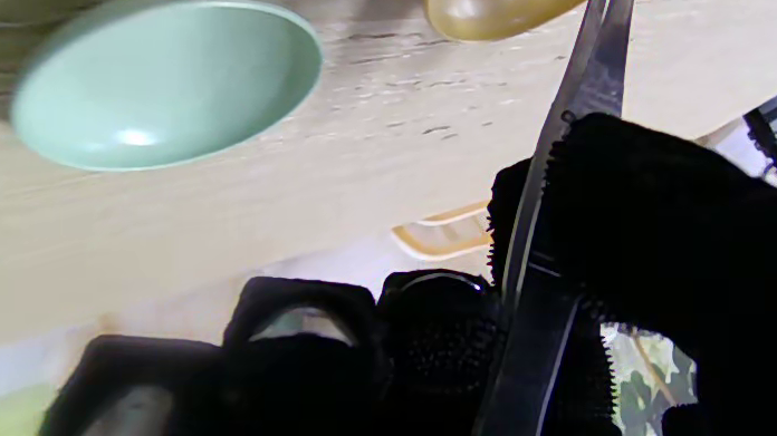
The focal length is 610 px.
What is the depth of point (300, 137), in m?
0.319
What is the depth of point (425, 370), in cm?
9.1
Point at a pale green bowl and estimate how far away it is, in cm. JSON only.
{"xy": [182, 65], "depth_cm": 21.1}
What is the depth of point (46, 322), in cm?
45.2
